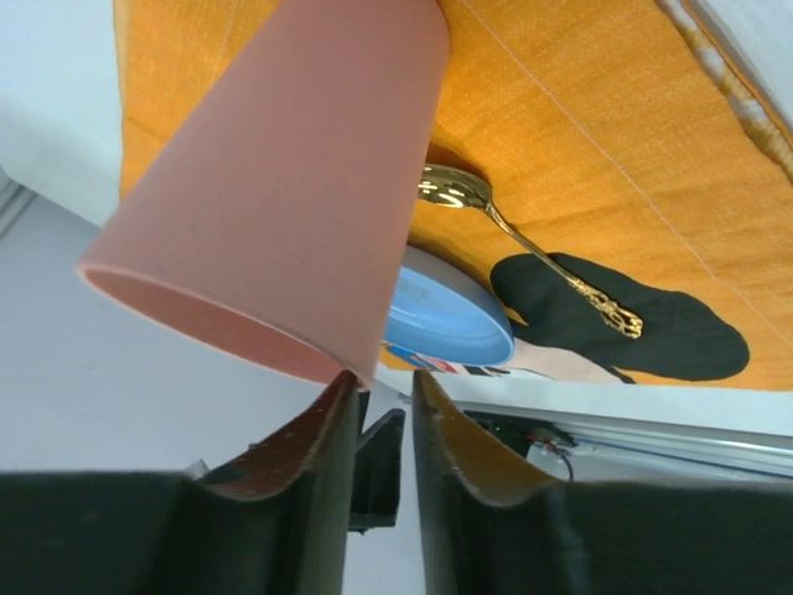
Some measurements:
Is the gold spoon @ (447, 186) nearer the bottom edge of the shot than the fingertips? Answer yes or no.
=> No.
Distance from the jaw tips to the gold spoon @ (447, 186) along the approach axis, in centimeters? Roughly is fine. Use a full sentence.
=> In the gripper's forward direction, the gap from the tips to the gold spoon @ (447, 186) measures 11 centimeters.
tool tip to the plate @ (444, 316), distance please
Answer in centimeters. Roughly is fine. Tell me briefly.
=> Straight-line range from the fingertips to the plate @ (444, 316): 28 centimeters.
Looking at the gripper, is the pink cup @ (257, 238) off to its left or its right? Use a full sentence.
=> Aligning the TCP with the pink cup @ (257, 238) requires a shift to the left.
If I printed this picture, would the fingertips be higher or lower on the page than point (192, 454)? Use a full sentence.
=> In the picture, the fingertips appear higher than point (192, 454).
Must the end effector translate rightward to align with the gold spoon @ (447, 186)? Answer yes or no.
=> Yes.
